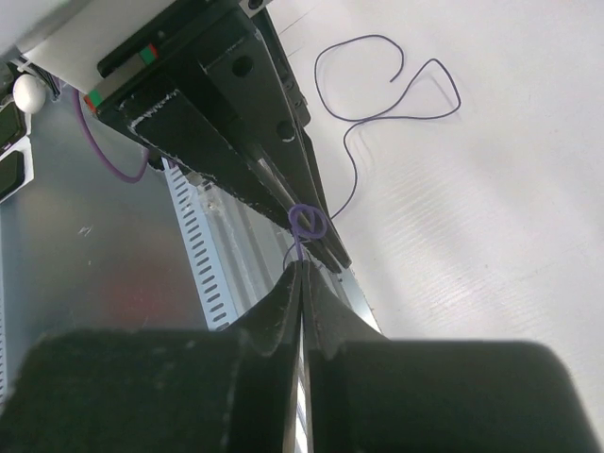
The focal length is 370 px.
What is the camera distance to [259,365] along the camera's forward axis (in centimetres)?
4.2

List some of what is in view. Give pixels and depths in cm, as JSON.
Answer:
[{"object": "single small knot", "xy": [308, 222], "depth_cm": 17.1}]

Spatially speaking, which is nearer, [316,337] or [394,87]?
[316,337]

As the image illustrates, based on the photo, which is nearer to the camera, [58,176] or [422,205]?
[422,205]

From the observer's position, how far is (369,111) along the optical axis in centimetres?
38.2

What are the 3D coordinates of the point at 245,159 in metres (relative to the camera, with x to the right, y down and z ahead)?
(-0.023, -0.029, 0.149)

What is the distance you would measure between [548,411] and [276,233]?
36.2 centimetres

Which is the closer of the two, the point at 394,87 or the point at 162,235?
the point at 394,87

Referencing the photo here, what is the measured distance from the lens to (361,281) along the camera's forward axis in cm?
34.0

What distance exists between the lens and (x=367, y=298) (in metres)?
0.334

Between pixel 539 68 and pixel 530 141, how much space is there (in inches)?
2.78

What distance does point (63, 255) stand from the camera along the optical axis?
51.7 centimetres

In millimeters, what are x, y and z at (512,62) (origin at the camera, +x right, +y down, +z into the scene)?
(193, -155, 335)

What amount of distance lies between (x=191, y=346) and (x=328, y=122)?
0.390 meters

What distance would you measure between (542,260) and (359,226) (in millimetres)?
153

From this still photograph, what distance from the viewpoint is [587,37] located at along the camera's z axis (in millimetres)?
315

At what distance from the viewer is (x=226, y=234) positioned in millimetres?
413

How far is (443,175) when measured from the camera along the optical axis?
13.17 inches
